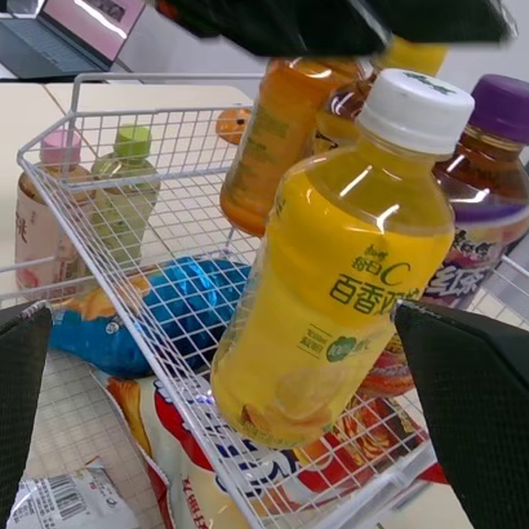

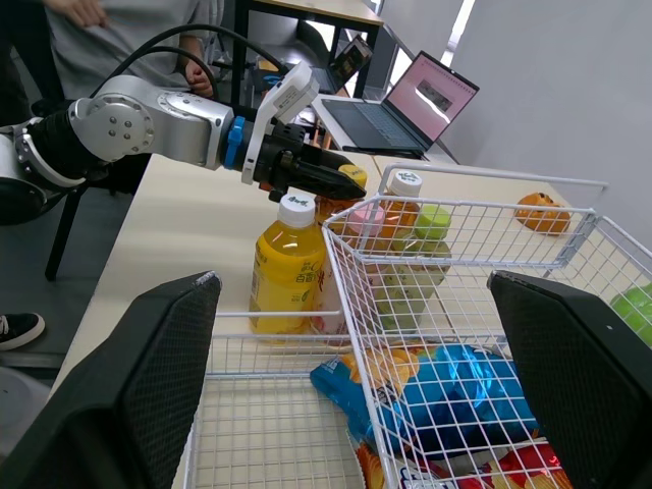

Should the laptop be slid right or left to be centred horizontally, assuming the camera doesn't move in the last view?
Left

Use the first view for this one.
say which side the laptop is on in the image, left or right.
Left

